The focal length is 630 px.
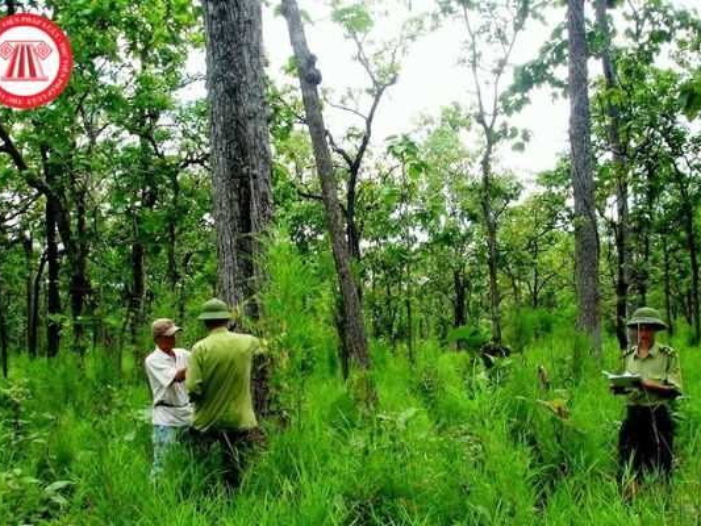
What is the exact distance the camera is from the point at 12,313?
3466 cm

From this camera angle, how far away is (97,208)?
11.7 m

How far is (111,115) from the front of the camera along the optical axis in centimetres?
979

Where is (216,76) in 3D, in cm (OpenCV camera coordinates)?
(-129, -179, 610)

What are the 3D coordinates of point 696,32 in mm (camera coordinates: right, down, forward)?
(6536, -4361, 11889)

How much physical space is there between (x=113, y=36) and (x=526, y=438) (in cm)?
903

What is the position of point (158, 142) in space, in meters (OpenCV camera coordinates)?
(-3.76, -2.35, 12.45)

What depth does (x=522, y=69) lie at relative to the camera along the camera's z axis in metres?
12.3

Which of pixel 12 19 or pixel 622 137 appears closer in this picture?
pixel 12 19

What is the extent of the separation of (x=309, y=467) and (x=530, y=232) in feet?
84.5

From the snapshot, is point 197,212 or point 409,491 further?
point 197,212

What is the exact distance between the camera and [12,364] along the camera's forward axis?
15.7 meters

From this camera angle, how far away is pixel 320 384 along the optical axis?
955cm

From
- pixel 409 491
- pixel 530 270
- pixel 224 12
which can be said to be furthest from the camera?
pixel 530 270

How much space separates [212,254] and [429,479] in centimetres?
1084

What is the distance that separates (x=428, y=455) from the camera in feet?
15.0

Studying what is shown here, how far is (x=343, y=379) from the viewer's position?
32.5 ft

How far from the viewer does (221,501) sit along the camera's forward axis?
417 centimetres

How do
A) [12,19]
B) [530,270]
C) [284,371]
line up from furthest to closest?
[530,270] → [12,19] → [284,371]

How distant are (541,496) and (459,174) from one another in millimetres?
19966

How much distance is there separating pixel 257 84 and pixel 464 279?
21563mm

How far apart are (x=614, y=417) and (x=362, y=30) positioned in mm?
6855
